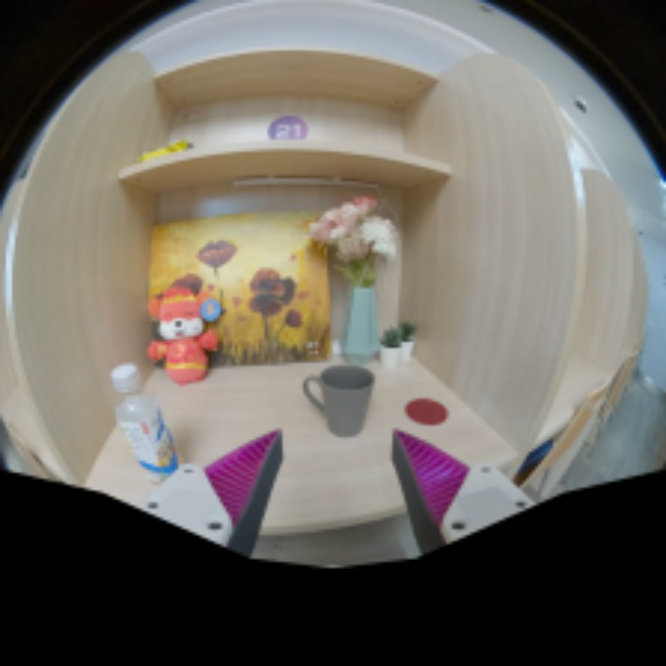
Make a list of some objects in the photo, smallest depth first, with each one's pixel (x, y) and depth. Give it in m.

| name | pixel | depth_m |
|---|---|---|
| plastic bottle | [138, 414] | 0.228 |
| gray mug | [349, 388] | 0.453 |
| red round coaster | [426, 411] | 0.478 |
| red plush toy | [185, 343] | 0.528 |
| pink and white flower | [334, 224] | 0.538 |
| poppy flower painting | [269, 280] | 0.638 |
| teal flower vase | [361, 343] | 0.643 |
| small potted plant | [390, 340] | 0.670 |
| small potted plant | [405, 328] | 0.693 |

